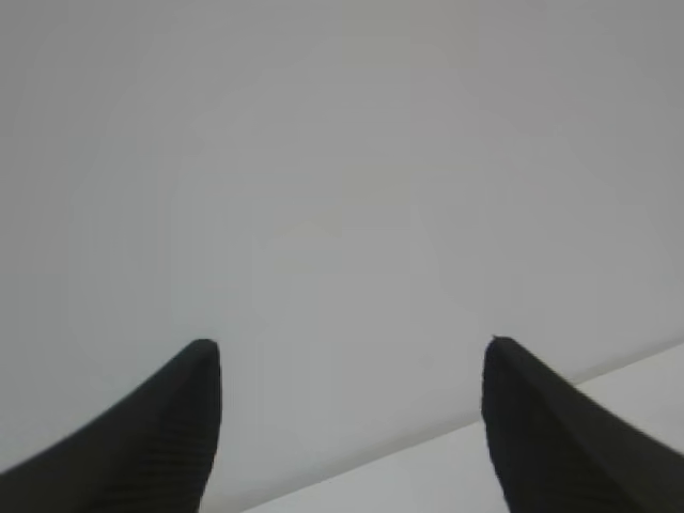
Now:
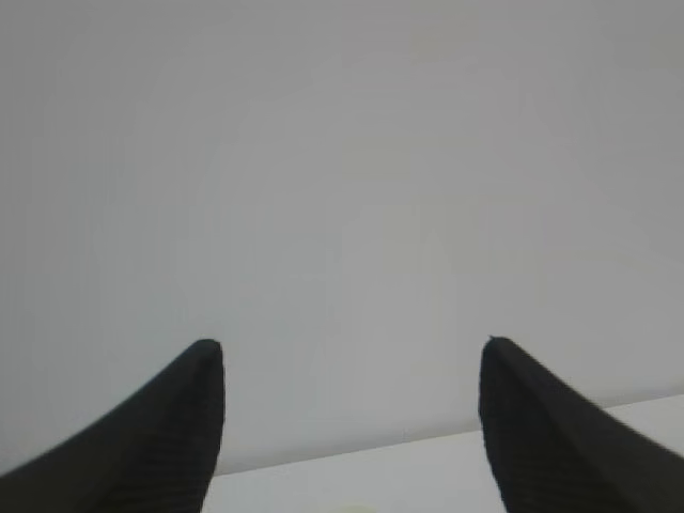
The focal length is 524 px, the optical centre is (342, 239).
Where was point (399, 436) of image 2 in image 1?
[305, 483]
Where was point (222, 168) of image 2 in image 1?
[8, 155]
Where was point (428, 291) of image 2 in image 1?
[319, 296]
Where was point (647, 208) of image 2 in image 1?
[553, 173]
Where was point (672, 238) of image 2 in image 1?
[582, 205]
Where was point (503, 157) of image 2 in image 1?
[390, 121]
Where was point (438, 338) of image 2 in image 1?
[339, 353]
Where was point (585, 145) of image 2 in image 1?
[480, 103]
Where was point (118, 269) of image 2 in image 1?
out of view
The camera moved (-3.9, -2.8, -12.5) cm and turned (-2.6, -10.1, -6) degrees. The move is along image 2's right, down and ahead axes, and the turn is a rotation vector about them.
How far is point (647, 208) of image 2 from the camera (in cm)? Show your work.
Match in image 1: (553, 173)
Lens distortion: small
Corrected for the turn = (553, 173) rotated by (2.6, 10.1, 6) degrees = (679, 171)
Shift in y = 171 - 208 = -37 px
Pixels from centre = 171 - 239 = -68 px
Depth = (focal length · move down - pixels from centre · move ahead) / shift = (524 · (-2.8) - (-68) · (-12.5)) / (-37) = (-1467.2 - 850) / (-37) = -2317.2 / (-37) = 62.6 cm
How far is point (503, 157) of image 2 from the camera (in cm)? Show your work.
Match in image 1: (390, 121)
Lens distortion: small
Corrected for the turn = (390, 121) rotated by (2.6, 10.1, 6) degrees = (501, 102)
Shift in y = 102 - 157 = -55 px
Pixels from centre = 102 - 239 = -137 px
Depth = (focal length · move down - pixels from centre · move ahead) / shift = (524 · (-2.8) - (-137) · (-12.5)) / (-55) = (-1467.2 - 1712.5) / (-55) = -3179.7 / (-55) = 57.8 cm
